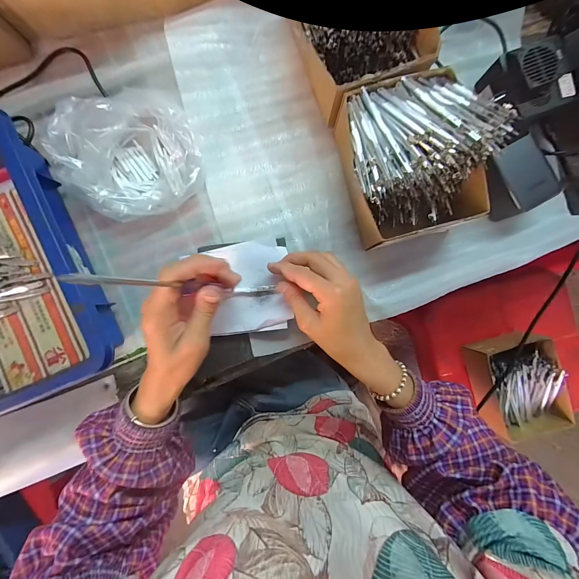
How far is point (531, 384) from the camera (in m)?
0.45
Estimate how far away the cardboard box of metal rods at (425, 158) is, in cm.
30.7
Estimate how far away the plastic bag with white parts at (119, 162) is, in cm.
31.6
